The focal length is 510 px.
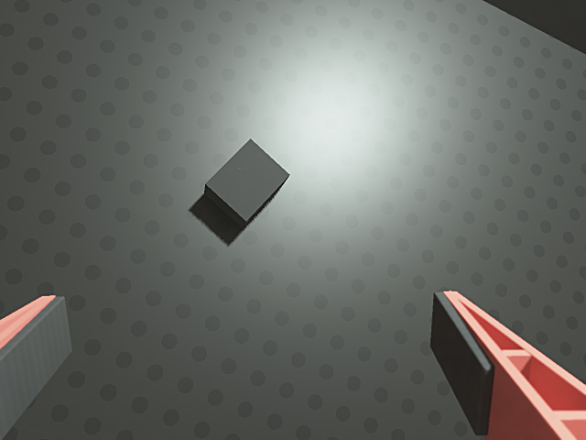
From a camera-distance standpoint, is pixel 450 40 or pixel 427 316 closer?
pixel 427 316

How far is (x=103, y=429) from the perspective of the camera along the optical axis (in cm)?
26.4

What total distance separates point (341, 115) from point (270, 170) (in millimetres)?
70

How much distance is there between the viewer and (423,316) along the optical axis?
1.020ft

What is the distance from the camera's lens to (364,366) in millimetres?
298

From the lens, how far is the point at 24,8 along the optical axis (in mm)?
299

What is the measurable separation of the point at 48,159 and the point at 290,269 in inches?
5.86

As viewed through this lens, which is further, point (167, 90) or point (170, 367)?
point (167, 90)

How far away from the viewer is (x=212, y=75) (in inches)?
12.37

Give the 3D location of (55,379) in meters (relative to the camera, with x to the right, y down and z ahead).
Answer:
(-0.122, 0.082, 0.264)

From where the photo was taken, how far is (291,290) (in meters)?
0.298

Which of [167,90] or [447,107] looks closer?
[167,90]

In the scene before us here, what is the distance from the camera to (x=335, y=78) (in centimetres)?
33.1

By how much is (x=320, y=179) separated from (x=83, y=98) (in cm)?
14.6

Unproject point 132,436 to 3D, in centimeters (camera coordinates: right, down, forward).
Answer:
(-8.3, 11.2, 26.6)

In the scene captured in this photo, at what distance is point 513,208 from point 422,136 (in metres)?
0.077

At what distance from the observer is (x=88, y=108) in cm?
29.5
